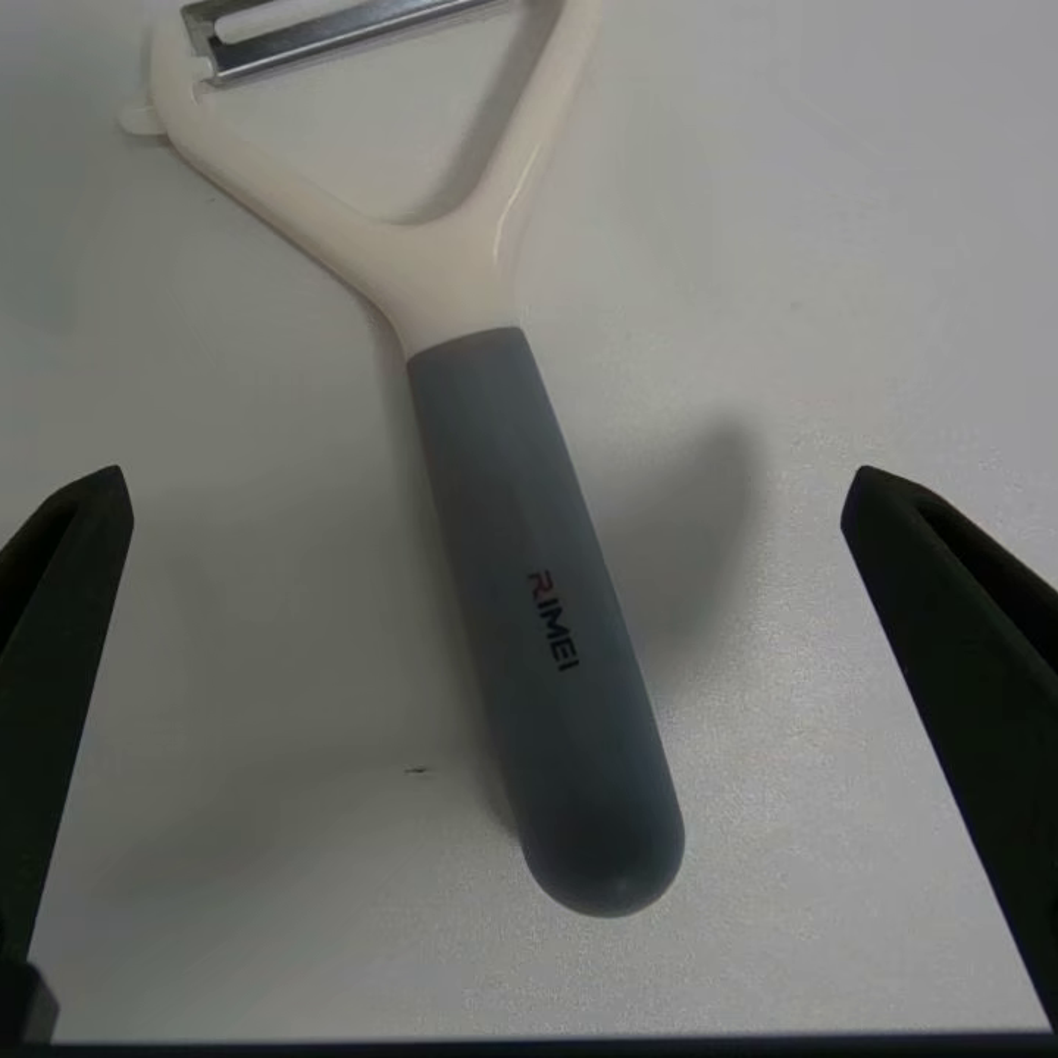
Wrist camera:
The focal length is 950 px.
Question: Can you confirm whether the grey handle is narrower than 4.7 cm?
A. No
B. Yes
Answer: B.

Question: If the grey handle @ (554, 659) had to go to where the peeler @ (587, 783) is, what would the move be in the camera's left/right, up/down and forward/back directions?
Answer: 0.4 cm right, then 1.7 cm down, then 0.0 cm forward

